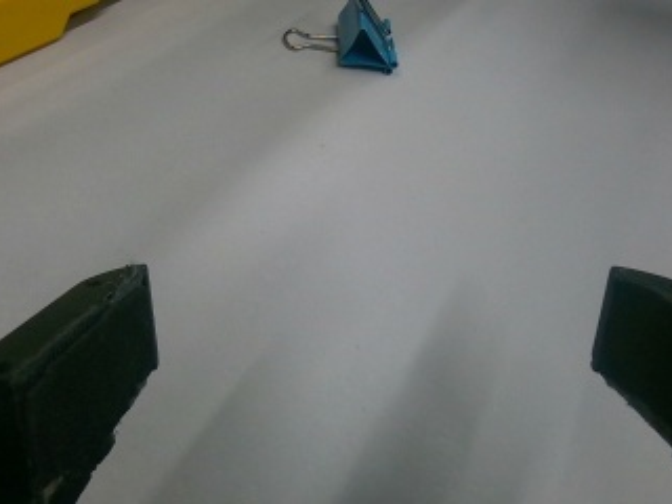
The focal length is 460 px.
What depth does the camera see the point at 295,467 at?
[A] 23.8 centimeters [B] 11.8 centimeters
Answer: B
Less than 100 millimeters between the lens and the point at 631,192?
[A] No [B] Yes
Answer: A
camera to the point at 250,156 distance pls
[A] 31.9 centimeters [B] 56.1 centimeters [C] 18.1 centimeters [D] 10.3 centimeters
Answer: C
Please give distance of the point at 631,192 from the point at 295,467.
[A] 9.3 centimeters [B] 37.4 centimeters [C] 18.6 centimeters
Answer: C
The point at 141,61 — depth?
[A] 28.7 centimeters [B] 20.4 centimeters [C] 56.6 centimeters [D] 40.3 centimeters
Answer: B
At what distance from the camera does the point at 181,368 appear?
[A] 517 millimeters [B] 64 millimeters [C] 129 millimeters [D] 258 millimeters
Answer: C
